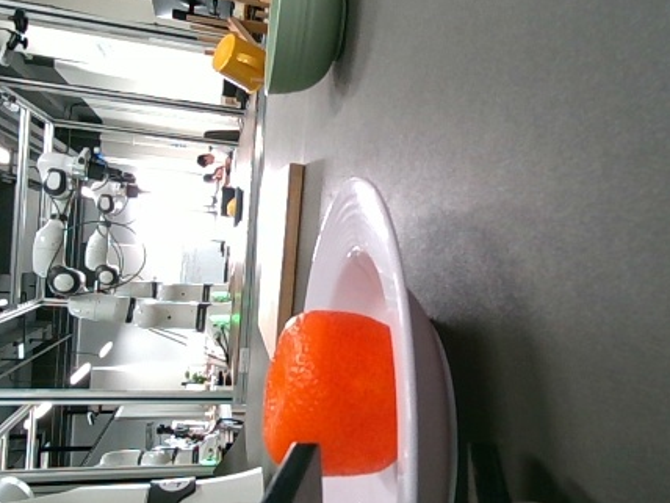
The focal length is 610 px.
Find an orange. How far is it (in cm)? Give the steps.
Position in the image: (329, 383)
Edges: (330, 311), (330, 474)
Size in pixels = 474 - 311 = 163 px
Real size ≈ 5.9 cm
Distance = focal length · real size / size in pixels = 610 · 5.9 / 163 = 22.1 cm
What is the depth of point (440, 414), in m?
0.176
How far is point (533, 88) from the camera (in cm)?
18.4
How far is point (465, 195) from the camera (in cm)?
22.7
